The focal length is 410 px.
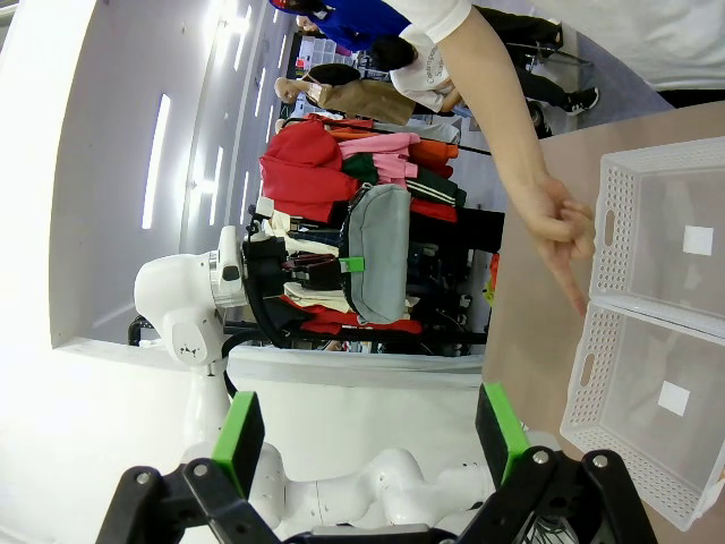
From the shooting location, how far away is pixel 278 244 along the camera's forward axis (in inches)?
23.22

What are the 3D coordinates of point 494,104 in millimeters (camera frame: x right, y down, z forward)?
(167, -223, 477)

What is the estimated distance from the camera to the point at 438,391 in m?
1.961

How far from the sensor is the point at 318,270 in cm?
58.7

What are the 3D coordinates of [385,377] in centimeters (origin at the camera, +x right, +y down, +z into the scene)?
(11.1, 49.6, 203.6)

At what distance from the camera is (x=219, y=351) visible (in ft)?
1.943

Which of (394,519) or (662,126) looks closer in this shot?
(662,126)

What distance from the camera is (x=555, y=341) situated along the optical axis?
0.719 m

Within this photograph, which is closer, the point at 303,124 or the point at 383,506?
the point at 383,506

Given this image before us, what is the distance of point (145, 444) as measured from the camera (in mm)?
1736

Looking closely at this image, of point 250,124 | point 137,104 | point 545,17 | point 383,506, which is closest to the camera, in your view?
point 383,506

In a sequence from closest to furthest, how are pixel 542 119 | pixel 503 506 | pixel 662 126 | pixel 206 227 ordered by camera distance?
pixel 503 506
pixel 662 126
pixel 542 119
pixel 206 227

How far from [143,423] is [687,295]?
209.6 cm

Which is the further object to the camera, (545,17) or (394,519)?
(545,17)

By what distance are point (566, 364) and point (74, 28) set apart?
7.817 feet

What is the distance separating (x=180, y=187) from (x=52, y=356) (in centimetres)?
232.1

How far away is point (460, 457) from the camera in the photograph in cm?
202.8

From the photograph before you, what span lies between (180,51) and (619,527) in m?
3.689

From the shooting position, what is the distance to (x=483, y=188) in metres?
2.904

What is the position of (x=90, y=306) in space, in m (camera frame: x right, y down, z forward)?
(-1.608, 0.159, 2.048)

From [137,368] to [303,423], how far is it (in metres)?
0.826

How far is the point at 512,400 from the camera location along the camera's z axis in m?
0.840

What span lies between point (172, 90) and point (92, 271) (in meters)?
1.703
